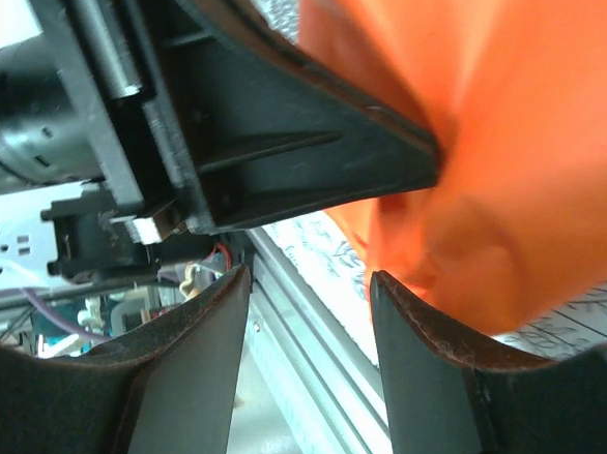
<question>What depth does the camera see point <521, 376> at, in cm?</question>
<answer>roughly 4.3 centimeters</answer>
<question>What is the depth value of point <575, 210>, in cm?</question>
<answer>roughly 10.3 centimeters</answer>
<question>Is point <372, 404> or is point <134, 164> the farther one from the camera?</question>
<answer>point <372, 404></answer>
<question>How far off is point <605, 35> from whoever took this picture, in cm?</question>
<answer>roughly 9.5 centimeters</answer>
